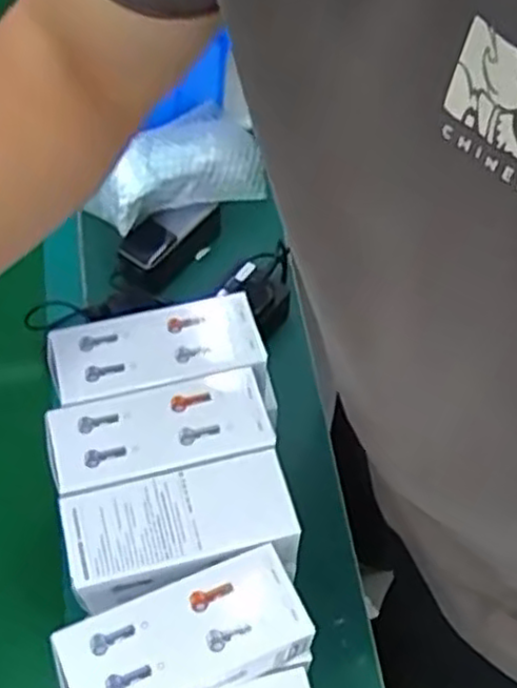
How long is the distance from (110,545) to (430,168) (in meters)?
0.325

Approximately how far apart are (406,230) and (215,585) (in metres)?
0.271

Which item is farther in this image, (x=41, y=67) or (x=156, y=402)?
(x=156, y=402)

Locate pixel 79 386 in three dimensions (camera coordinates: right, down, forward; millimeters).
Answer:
(-139, 36, 571)

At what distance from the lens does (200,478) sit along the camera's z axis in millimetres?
532

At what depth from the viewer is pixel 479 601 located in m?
0.549

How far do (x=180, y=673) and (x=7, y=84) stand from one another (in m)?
0.365

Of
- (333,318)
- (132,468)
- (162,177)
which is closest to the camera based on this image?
(333,318)

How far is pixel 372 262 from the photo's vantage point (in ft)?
1.192

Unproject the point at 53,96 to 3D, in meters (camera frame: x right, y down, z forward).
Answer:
(-0.121, -0.138, 0.468)

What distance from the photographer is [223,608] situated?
47.4 cm

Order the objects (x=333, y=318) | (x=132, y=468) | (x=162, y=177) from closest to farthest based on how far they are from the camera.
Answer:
(x=333, y=318), (x=132, y=468), (x=162, y=177)

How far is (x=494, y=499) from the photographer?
0.378 m

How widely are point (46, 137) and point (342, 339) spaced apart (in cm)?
21.4

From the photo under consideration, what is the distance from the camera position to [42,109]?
467 millimetres

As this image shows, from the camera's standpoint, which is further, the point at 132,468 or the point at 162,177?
the point at 162,177

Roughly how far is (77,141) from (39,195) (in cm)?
4.0

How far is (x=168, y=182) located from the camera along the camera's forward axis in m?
0.885

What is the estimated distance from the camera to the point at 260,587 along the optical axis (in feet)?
1.582

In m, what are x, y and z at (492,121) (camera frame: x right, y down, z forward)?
(0.083, -0.076, 0.291)

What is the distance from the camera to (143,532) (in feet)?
1.656

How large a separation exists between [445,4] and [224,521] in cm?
34.6
